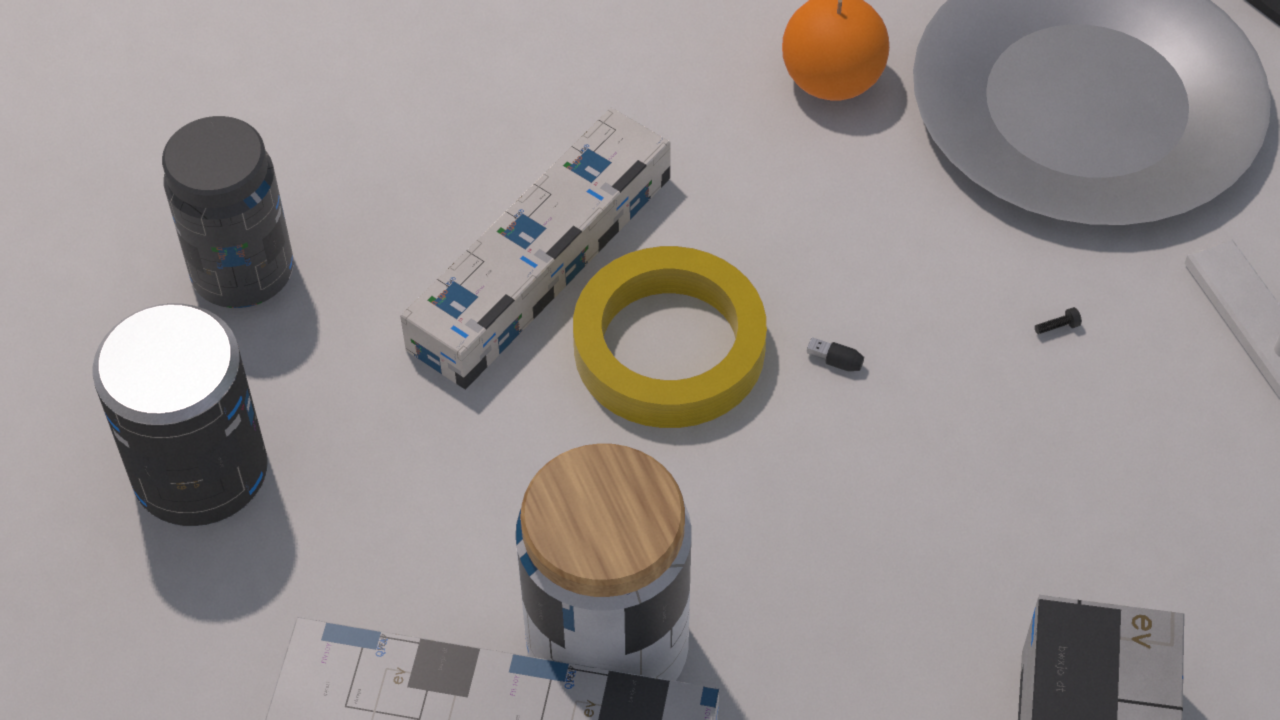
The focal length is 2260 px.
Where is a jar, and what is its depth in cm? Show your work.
Pixel: (227, 211)
Opposite edges: (175, 226), (279, 197)
Apparent size = √((279 - 175)² + (226 - 197)²) = 108 px
True size ≈ 5.9 cm
Depth = focal length · true size / apparent size = 2260 · 5.9 / 108 = 123.5 cm
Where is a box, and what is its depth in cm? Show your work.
Pixel: (536, 248)
Opposite edges: (423, 361), (653, 132)
Apparent size = √((653 - 423)² + (361 - 132)²) = 325 px
True size ≈ 19.4 cm
Depth = focal length · true size / apparent size = 2260 · 19.4 / 325 = 134.9 cm
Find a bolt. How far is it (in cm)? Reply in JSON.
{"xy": [1060, 321], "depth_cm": 127.7}
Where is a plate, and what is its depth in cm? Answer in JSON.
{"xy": [1093, 103], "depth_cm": 137.3}
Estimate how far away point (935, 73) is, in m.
1.373
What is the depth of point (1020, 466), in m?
1.232
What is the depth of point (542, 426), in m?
1.248
